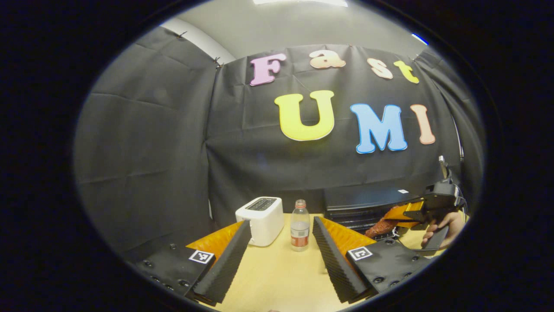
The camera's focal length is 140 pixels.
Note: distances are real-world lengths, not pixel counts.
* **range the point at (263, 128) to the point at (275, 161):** 0.221 m
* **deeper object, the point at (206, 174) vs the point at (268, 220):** the point at (206, 174)
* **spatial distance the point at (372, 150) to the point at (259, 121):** 0.654 m
